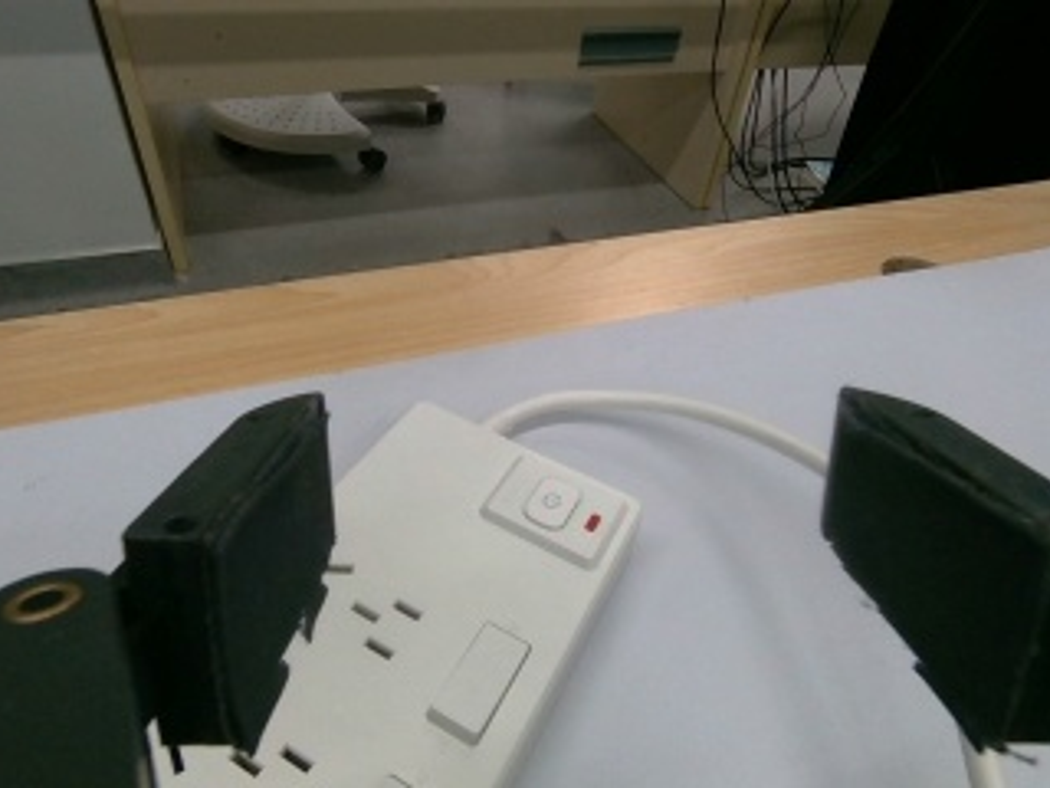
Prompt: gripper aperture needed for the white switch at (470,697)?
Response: about 1.5 centimetres

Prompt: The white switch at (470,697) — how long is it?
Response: about 2.8 centimetres

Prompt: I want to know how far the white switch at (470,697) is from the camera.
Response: about 17.4 centimetres

